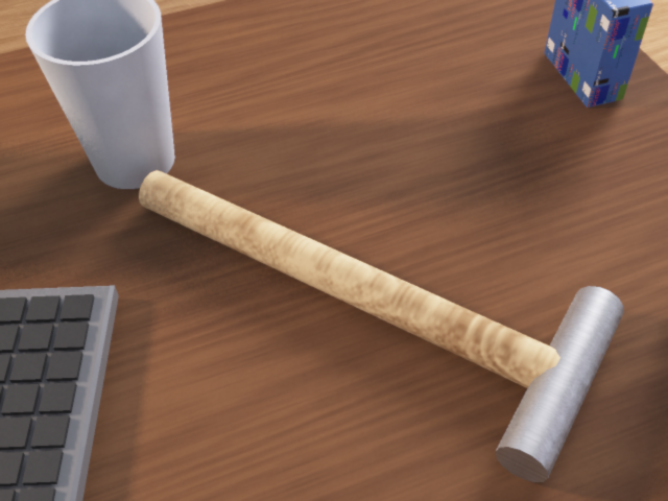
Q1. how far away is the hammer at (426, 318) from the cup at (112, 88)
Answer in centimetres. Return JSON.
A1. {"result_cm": 21.9}

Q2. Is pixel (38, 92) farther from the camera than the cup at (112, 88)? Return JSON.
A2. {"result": true}

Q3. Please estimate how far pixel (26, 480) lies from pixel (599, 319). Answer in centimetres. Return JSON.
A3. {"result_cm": 29.8}

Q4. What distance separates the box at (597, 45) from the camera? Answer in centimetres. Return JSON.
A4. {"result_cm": 53.4}

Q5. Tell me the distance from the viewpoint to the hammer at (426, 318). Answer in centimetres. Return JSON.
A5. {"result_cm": 42.9}

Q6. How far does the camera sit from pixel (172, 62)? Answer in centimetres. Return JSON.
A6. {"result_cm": 61.4}

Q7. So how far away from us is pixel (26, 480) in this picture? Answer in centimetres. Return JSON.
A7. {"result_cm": 38.2}

